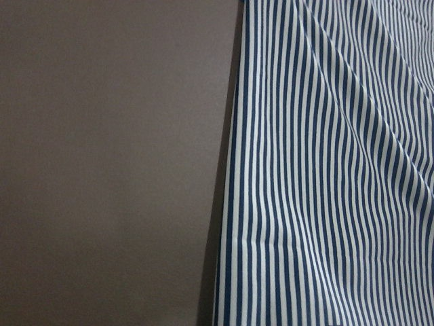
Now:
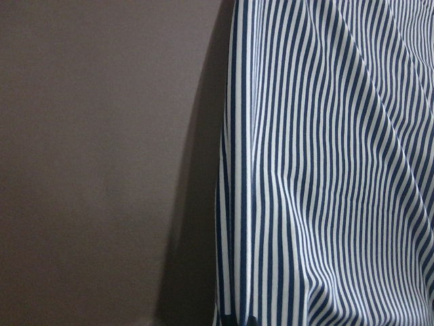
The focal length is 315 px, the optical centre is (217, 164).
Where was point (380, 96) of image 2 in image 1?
[400, 144]
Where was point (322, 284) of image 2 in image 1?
out of view
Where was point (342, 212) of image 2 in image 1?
[380, 282]
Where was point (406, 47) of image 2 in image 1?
[418, 82]
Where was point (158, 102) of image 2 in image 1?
[177, 211]
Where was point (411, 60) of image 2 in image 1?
[425, 96]
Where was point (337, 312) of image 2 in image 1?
out of view
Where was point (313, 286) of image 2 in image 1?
out of view
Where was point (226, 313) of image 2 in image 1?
out of view
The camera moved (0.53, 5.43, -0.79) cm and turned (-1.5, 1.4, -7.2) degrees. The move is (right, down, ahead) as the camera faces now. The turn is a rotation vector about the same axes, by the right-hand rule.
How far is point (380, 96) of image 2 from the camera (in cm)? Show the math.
In image 1: (400, 144)
Lens distortion: small
Without the rotation = (400, 144) rotated by (1.5, -1.4, 7.2) degrees = (392, 158)
Disparity in y = 158 - 96 = 62 px
Pixels from centre = 158 - 164 = -6 px
Depth = (focal length * move down - pixels from centre * move ahead) / disparity = (315 * 5.43 - (-6) * (-0.79)) / 62 = (1710.45 - 4.74) / 62 = 1705.71 / 62 = 27.5 cm
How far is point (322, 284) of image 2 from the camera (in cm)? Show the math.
In image 1: out of view, so can't triangulate
Estimated depth: about 20.2 cm
